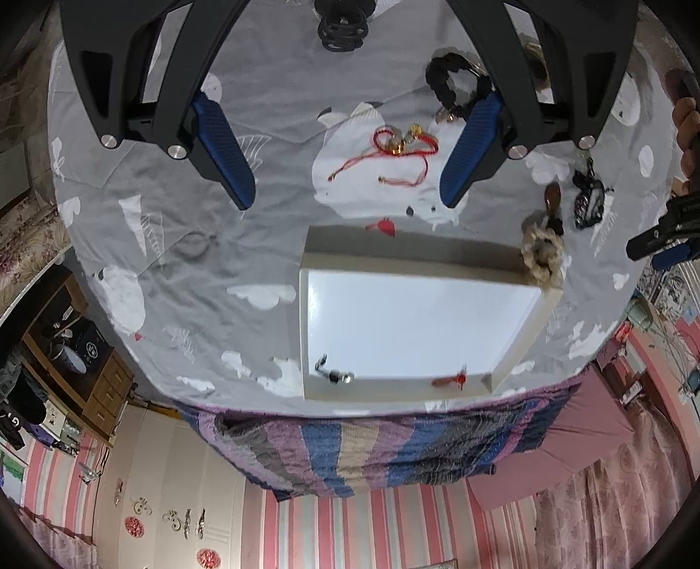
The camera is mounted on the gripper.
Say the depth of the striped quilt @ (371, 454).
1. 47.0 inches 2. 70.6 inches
1.
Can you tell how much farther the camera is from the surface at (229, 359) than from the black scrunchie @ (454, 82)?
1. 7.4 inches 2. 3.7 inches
1.
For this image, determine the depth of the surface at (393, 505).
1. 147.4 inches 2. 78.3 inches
2.
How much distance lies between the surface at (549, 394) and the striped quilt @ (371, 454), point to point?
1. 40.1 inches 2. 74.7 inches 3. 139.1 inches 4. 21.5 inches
1.
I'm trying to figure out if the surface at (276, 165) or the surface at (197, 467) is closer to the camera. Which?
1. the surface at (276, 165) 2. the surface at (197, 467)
1.
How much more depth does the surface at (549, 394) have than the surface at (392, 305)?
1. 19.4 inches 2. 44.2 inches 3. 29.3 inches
3.
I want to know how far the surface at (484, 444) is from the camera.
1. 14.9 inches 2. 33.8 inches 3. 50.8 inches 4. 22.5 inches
3.
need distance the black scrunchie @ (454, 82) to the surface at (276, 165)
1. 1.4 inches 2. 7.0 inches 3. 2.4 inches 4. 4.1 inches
2.
